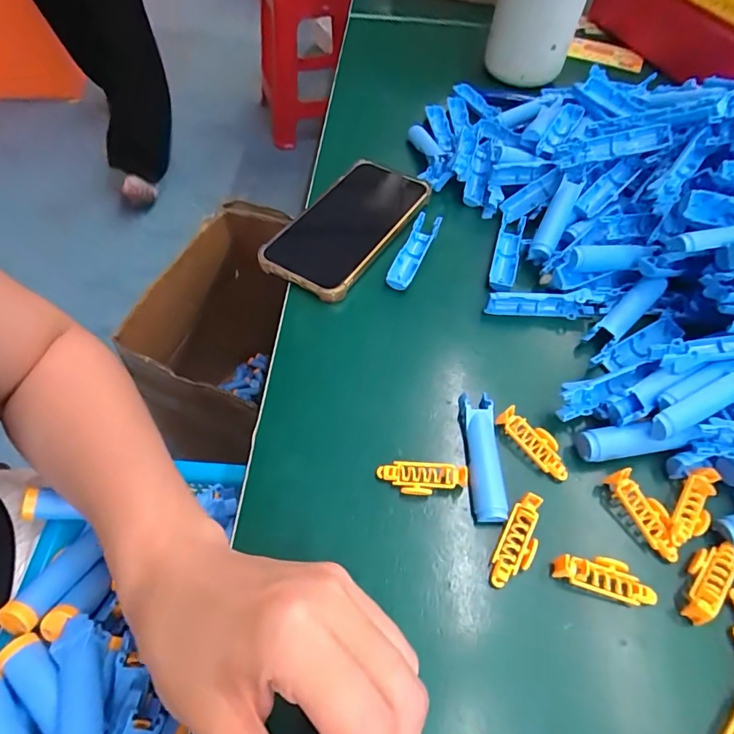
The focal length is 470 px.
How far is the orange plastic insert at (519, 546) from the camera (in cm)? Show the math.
Edges: (537, 494), (497, 589)
Real span ≈ 5.2 cm
Span in pixels = √((537 - 497)² + (589 - 494)²) = 103 px
Distance from the camera = focal length · real span / span in pixels = 470 · 5.2 / 103 = 23.7 cm
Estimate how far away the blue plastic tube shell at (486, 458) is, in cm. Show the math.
Edges: (466, 393), (484, 524)
Real span ≈ 7.5 cm
Span in pixels = √((484 - 466)² + (524 - 393)²) = 132 px
Distance from the camera = focal length · real span / span in pixels = 470 · 7.5 / 132 = 26.7 cm
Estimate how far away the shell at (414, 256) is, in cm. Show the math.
Edges: (437, 216), (397, 291)
Real span ≈ 6.6 cm
Span in pixels = √((437 - 397)² + (291 - 216)²) = 85 px
Distance from the camera = focal length · real span / span in pixels = 470 · 6.6 / 85 = 36.5 cm
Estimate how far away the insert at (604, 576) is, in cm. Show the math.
Edges: (552, 562), (658, 599)
Real span ≈ 5.6 cm
Span in pixels = √((658 - 552)² + (599 - 562)²) = 112 px
Distance from the camera = focal length · real span / span in pixels = 470 · 5.6 / 112 = 23.5 cm
